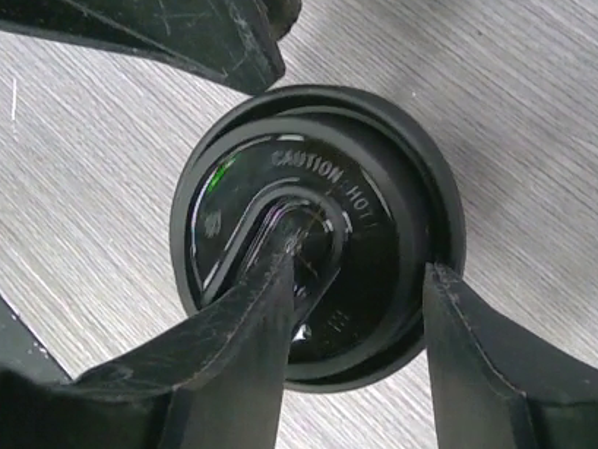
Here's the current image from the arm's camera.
How far off is the spot at pixel (568,309) from whoever took this picture? Maybe 238 mm.
How far back from the lens is the spot at pixel (433,92)? Looks like 255 mm.
distance the spot at pixel (433,92) and the spot at pixel (117,60) They're about 179 mm apart.
Give me the depth of the spot at pixel (117,60). Looks like 327 mm.
Taking the spot at pixel (370,443) as the closer one, how much farther is the spot at pixel (66,228)? It's 69 mm deeper.
